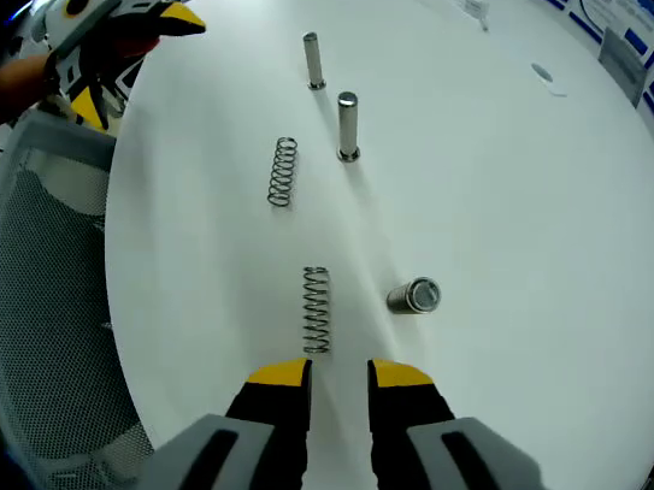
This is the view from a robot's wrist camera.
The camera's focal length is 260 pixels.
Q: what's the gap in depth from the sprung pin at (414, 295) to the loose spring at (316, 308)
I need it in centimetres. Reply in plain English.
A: My estimate is 5cm.
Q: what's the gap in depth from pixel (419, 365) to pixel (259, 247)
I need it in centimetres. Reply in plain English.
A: My estimate is 3cm.
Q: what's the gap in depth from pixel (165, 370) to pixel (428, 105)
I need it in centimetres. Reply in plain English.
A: My estimate is 4cm.
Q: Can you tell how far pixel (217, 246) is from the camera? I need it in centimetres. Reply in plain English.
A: Somewhere near 17cm.
